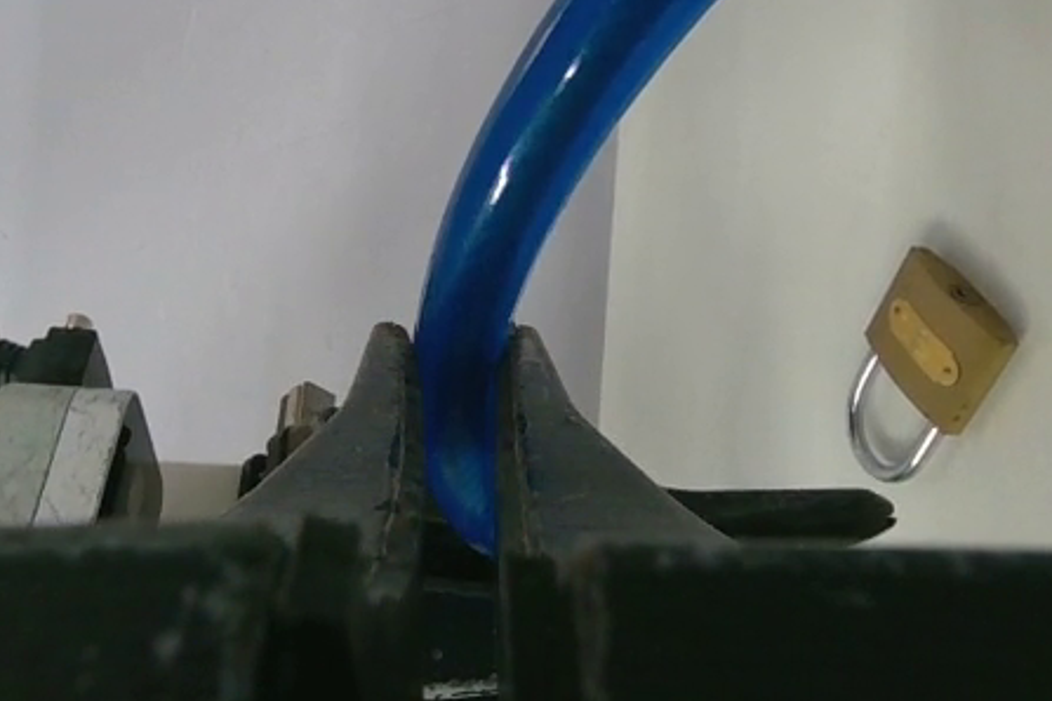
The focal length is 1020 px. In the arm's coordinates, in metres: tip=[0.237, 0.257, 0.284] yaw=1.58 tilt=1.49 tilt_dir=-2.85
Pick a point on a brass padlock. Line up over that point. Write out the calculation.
Brass padlock: pixel (942, 337)
Where the gripper would land: right of the picture
Gap right in the picture ≈ -0.198 m
Gap up in the picture ≈ 0.077 m
Picture right, in the arm's axes = (cos(yaw), sin(yaw)) = (cos(1.58), sin(1.58)) = (-0.009, 1.000)
Picture up, in the arm's axes = (-sin(yaw), cos(yaw)) = (-1.000, -0.009)
Move = gap right × picture right + gap up × picture up = -0.198 × (-0.009, 1.000) + 0.077 × (-1.000, -0.009) = (-0.075, -0.199) m
New position = tip + move = (0.237, 0.257) + (-0.075, -0.199) = (0.162, 0.058) m
Length of the move = √((-0.075)² + (-0.199)²) = 0.213 m
Lined up before moving (within 0.02 m)? 0.213 ≥ 0.02, so no
